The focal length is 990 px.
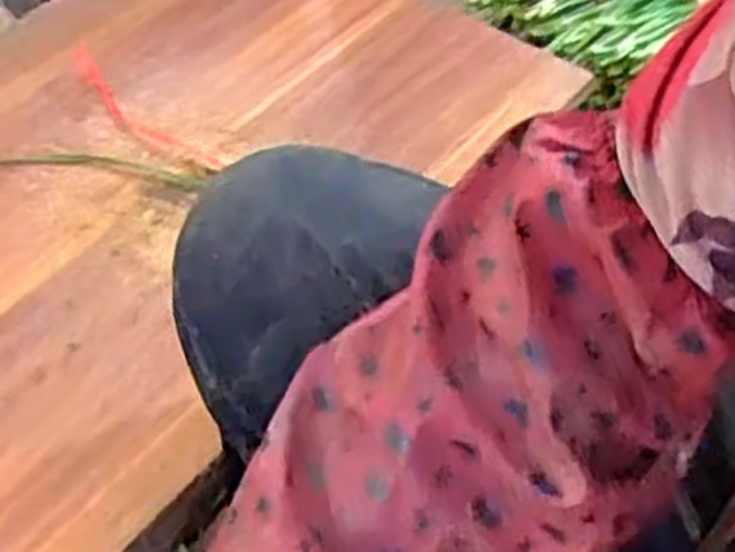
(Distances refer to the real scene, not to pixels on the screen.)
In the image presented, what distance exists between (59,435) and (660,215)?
375 millimetres

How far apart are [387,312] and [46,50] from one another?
0.50 m

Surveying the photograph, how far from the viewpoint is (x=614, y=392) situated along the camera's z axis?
0.30 meters

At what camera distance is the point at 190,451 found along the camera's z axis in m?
0.54

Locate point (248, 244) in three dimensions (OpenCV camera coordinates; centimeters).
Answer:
(-5.0, -1.3, 41.3)

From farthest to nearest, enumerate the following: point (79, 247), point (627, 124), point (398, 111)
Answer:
1. point (398, 111)
2. point (79, 247)
3. point (627, 124)

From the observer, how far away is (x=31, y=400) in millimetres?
554

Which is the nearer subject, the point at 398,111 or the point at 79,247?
the point at 79,247

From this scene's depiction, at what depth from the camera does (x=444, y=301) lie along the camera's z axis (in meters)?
0.32

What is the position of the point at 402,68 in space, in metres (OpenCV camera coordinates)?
(0.026, -0.155, 0.749)

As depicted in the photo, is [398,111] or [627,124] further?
[398,111]

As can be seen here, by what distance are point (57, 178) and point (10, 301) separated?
0.336ft

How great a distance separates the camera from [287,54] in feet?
2.48

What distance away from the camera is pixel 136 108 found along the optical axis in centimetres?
70.8

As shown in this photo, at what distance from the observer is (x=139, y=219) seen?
64.1 centimetres

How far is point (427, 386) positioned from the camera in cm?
29.6

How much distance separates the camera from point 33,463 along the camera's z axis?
0.53 metres

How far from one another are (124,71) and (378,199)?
36.7 centimetres

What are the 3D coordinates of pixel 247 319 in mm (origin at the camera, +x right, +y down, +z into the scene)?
(-51, 19, 417)

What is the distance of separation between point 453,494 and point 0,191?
466 mm

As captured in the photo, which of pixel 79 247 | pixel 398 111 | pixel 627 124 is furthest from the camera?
pixel 398 111

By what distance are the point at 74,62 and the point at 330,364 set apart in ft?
1.61
